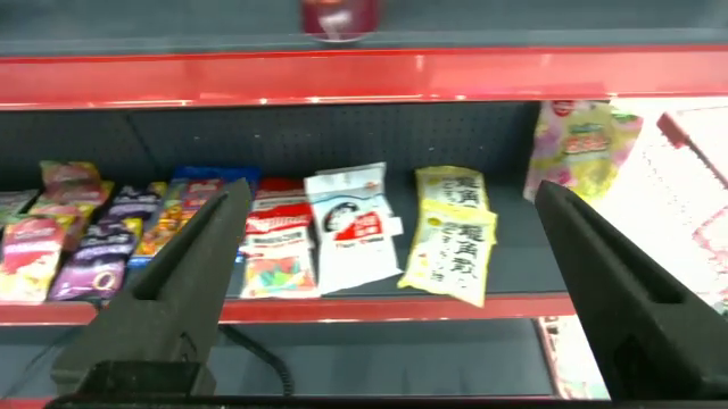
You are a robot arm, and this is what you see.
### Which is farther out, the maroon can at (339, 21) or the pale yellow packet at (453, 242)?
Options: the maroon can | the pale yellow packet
the pale yellow packet

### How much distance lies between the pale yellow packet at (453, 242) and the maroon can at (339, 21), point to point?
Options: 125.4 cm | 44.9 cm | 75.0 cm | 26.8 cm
44.9 cm

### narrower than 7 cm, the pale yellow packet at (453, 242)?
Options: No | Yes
No

